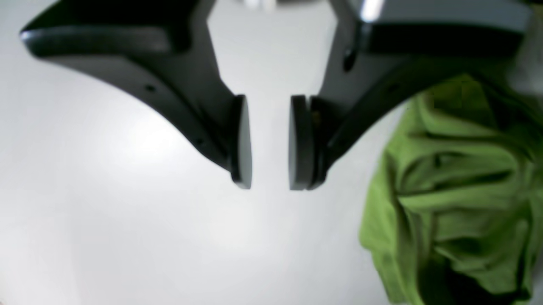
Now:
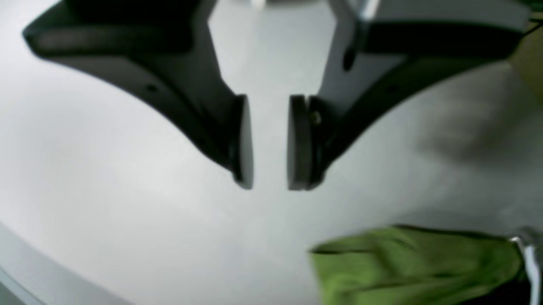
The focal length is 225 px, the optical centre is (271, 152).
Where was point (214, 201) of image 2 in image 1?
[365, 265]
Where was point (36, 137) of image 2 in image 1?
[194, 248]
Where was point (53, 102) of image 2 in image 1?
[205, 216]
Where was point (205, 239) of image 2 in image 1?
out of view
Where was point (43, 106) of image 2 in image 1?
[197, 221]
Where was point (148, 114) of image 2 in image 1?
[284, 201]
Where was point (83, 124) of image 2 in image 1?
[233, 225]
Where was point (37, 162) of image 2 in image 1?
[197, 269]
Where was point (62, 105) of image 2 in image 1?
[213, 216]
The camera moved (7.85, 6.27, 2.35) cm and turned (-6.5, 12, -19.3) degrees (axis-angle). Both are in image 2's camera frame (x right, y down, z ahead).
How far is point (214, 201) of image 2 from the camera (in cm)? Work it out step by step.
In image 1: (365, 265)
Lens distortion: small
Corrected for the turn = (365, 265) rotated by (6.5, -12, 19.3) degrees = (277, 245)
Disparity in x = 277 - 214 = 63 px
Pixels from centre = 277 - 271 = 6 px
Depth = (focal length * move right - pixels from centre * move ahead) / disparity = (225 * 7.85 - 6 * 2.35) / 63 = (1766.25 - 14.1) / 63 = 1752.15 / 63 = 27.8 cm
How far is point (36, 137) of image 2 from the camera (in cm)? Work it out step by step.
In image 1: (194, 248)
Lens distortion: small
Corrected for the turn = (194, 248) rotated by (6.5, -12, 19.3) degrees = (115, 188)
Disparity in x = 115 - 36 = 79 px
Pixels from centre = 115 - 271 = -156 px
Depth = (focal length * move right - pixels from centre * move ahead) / disparity = (225 * 7.85 - (-156) * 2.35) / 79 = (1766.25 - (-366.6)) / 79 = 2132.85 / 79 = 27.0 cm
